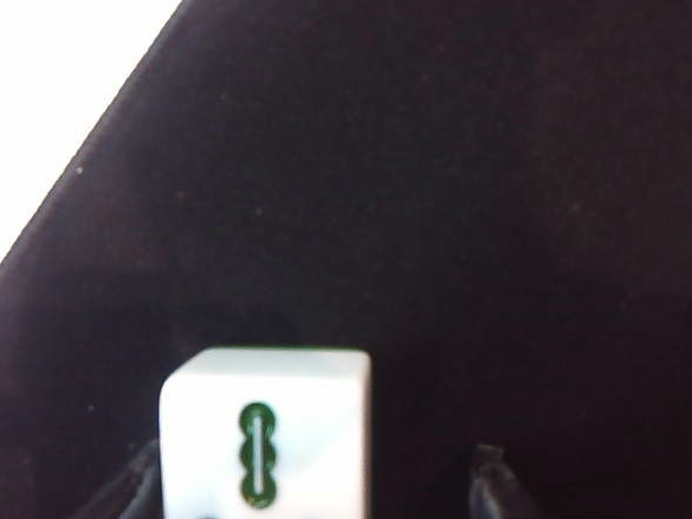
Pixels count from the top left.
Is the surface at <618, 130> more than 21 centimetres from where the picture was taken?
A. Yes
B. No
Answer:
B
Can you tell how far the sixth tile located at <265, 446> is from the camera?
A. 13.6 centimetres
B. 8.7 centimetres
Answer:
B
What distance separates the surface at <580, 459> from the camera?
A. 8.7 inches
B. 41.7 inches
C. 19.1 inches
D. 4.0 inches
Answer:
D
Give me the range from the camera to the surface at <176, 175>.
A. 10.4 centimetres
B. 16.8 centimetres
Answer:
A
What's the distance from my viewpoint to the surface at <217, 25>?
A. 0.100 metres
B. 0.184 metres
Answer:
A
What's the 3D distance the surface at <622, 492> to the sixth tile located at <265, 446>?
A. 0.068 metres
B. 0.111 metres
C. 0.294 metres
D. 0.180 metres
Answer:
A
